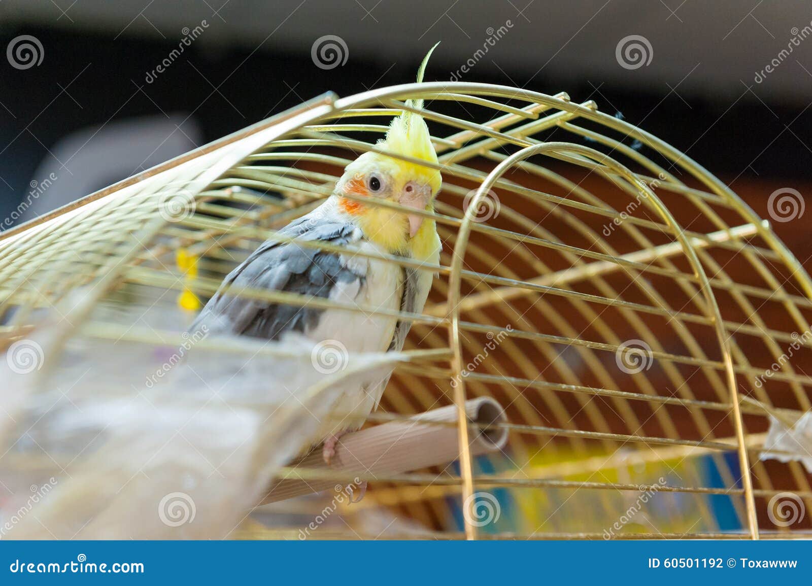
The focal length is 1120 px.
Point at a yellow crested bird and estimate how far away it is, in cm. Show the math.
Location: (347, 269)
Edges: (282, 399), (435, 44)
Size in pixels = √((435 - 282)² + (399 - 44)²) = 387 px
Physical size ≈ 13.3 cm
Distance from the camera = focal length × physical size / size in pixels = 1120 × 13.3 / 387 = 38.5 cm
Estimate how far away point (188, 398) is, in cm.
29.4
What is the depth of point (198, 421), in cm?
28.7
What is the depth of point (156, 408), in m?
0.287
